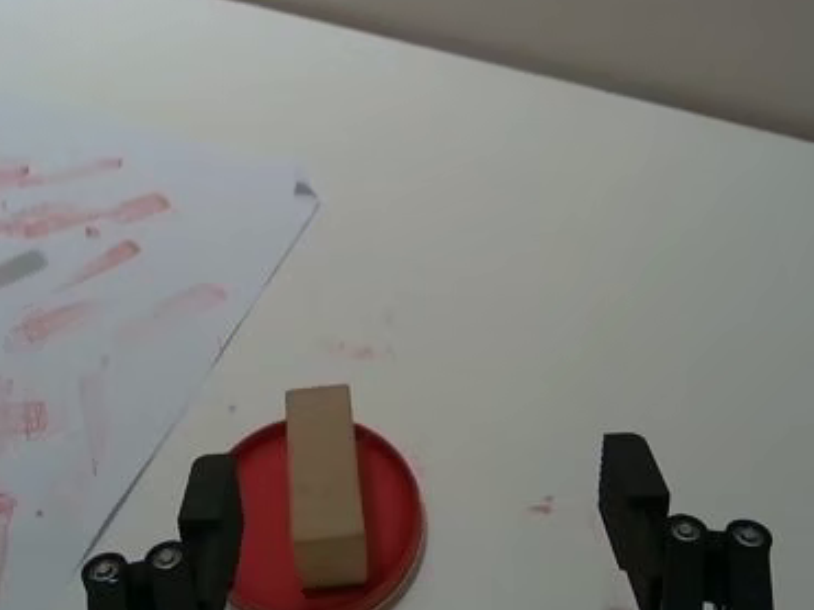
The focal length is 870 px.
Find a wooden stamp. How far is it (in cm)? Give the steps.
Location: (323, 479)
Endpoints: (314, 386), (333, 587)
Apparent size = √((333 - 314)² + (587 - 386)²) = 202 px
Actual size ≈ 5.4 cm
Distance from the camera = focal length · actual size / apparent size = 870 · 5.4 / 202 = 23.3 cm
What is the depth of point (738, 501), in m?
0.263
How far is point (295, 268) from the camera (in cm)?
33.1
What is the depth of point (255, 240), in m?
0.342
